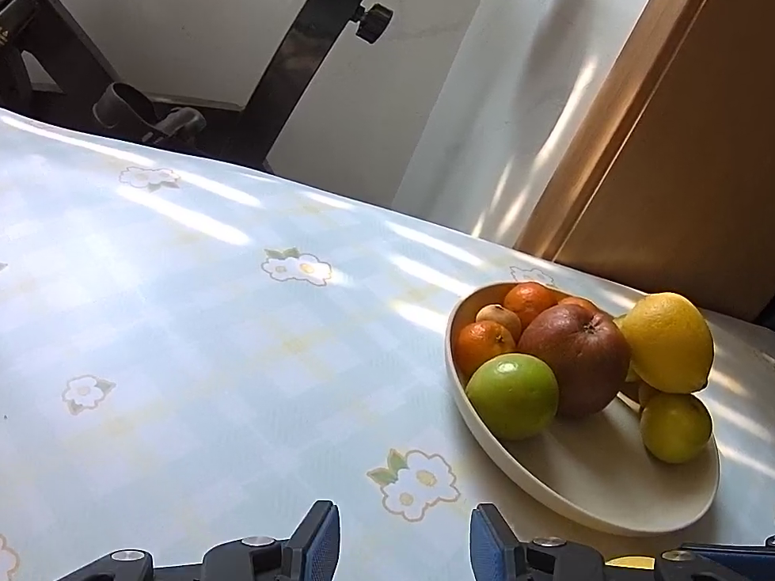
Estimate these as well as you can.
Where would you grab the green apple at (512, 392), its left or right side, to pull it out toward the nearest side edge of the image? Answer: right
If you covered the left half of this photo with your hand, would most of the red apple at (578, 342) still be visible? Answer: yes
